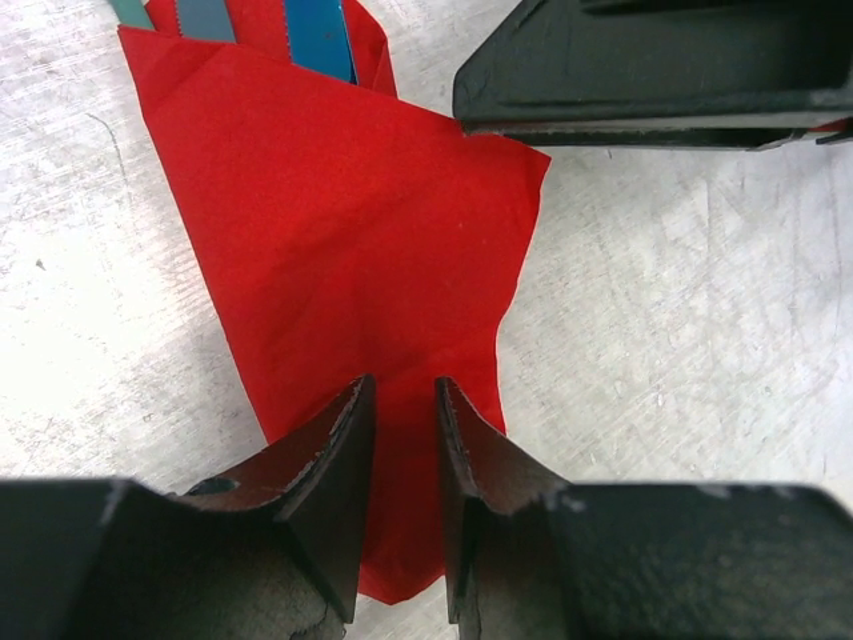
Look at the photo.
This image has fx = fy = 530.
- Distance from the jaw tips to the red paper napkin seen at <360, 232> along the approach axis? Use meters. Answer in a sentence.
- The axial distance from the jaws to the red paper napkin seen at <360, 232> is 0.037 meters.
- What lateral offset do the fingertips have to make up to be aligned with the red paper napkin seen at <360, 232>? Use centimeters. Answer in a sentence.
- The lateral move that lines the hand up with the red paper napkin seen at <360, 232> is 1.4 centimeters left.
